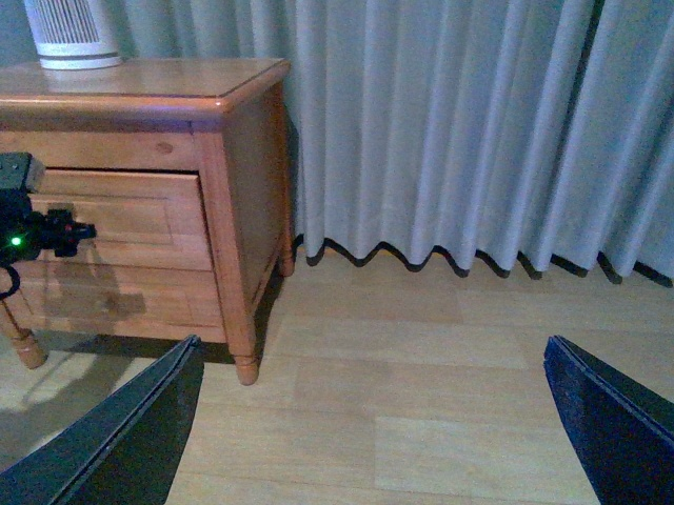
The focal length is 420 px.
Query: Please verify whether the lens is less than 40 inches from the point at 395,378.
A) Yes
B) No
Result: A
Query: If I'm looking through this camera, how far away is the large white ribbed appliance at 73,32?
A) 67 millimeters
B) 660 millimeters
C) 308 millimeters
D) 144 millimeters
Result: B
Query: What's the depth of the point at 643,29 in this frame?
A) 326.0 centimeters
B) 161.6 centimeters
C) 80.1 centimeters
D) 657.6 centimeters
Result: C
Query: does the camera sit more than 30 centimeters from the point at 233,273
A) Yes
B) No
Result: A
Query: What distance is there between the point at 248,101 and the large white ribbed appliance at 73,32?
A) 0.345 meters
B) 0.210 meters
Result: A
